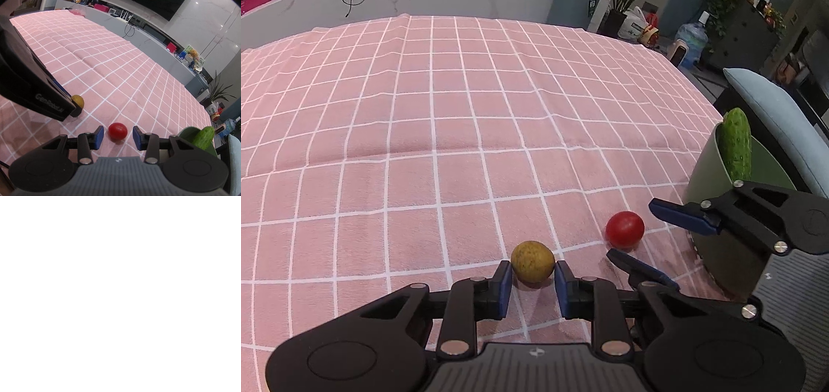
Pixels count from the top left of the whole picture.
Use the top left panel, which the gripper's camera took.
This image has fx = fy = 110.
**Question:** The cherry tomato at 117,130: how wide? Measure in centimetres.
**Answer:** Around 3.1cm across.

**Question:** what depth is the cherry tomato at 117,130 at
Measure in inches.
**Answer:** Roughly 6.6in from the viewpoint.

